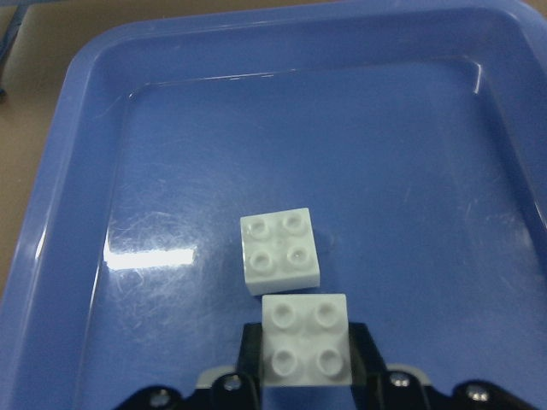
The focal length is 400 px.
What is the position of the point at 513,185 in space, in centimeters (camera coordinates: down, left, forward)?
(-1.0, -12.0, 20.0)

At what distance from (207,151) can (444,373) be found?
0.160 metres

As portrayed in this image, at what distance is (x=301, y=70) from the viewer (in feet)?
0.819

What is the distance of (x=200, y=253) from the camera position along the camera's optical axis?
19.7 cm

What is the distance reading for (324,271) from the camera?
18.7 cm

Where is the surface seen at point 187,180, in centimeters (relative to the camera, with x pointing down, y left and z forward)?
(-1.3, 4.8, 21.8)

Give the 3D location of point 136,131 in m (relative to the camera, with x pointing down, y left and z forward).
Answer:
(-0.044, 0.083, 0.238)

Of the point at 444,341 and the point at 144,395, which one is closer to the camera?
the point at 144,395

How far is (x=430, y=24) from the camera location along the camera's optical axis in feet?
0.755

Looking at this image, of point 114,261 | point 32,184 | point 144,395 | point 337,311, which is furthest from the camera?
point 32,184

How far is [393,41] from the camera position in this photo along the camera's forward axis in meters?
0.237

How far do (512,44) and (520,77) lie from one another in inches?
0.84

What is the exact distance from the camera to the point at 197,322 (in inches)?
7.13

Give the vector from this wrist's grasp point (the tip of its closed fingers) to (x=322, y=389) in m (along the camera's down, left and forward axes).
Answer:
(0.018, -0.008, 0.003)

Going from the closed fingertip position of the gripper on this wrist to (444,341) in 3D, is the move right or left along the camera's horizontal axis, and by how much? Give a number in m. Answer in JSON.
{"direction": "right", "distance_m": 0.060}

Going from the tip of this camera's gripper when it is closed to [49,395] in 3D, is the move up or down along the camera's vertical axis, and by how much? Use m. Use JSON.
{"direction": "down", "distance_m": 0.020}

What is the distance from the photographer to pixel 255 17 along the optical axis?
0.232 meters

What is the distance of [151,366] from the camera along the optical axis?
17.4 centimetres

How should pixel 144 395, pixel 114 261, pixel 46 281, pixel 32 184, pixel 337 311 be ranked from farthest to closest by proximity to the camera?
pixel 32 184 → pixel 114 261 → pixel 46 281 → pixel 337 311 → pixel 144 395

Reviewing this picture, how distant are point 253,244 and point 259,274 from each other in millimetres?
14

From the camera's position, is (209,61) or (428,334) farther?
(209,61)

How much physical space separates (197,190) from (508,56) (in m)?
0.187

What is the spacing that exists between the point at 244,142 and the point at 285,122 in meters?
0.027

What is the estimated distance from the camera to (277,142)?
0.740ft

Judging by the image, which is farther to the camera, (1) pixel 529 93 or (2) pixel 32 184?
(2) pixel 32 184

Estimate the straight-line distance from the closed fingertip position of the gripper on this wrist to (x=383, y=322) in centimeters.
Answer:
3.9

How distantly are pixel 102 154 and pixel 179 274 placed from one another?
8.4cm
